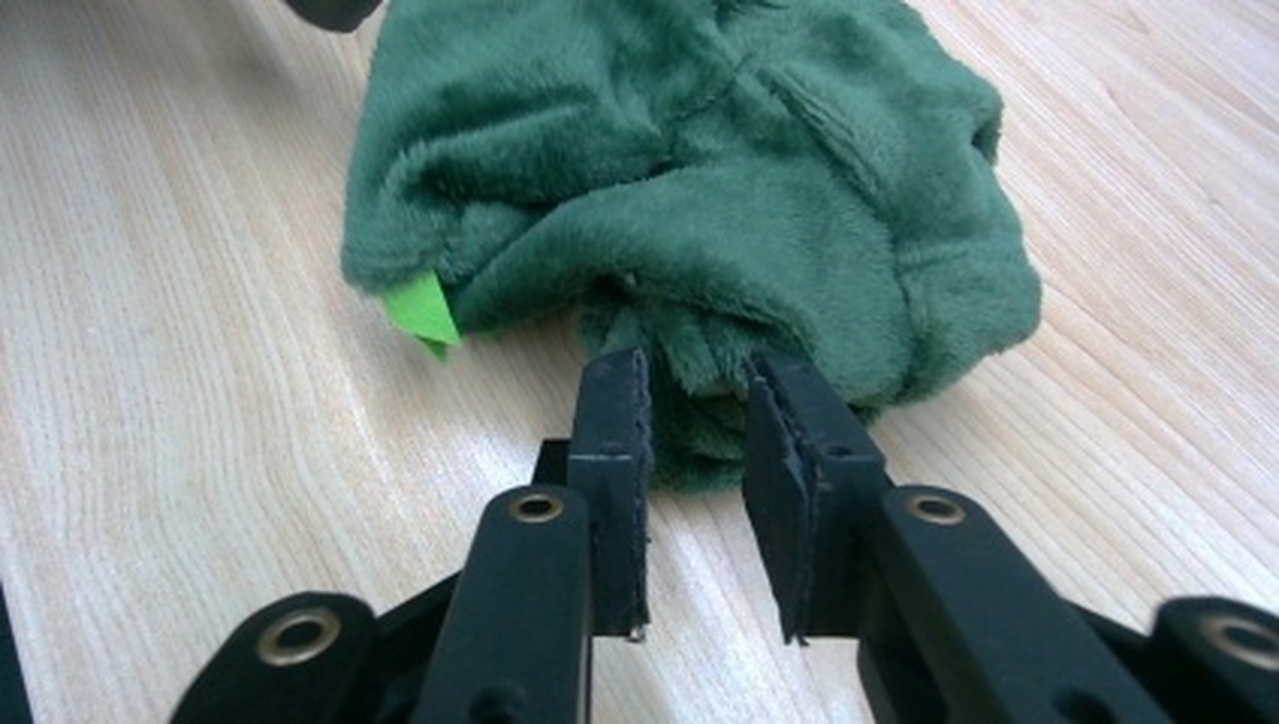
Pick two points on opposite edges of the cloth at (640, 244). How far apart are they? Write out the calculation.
Physical span ≈ 13.3 cm
Opposite edges: (345, 244), (1021, 244)
Span in the image = 1021 − 345 = 676 px
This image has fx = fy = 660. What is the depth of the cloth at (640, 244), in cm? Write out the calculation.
Depth = focal length × physical span / span in the image = 660 × 13.3 / 676 = 13.0 cm
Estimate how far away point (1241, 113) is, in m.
0.256
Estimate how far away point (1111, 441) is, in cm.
17.5
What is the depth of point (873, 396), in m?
0.126
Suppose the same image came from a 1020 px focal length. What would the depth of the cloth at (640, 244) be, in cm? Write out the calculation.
Depth = focal length × physical span / span in the image = 1020 × 13.3 / 676 = 20.1 cm
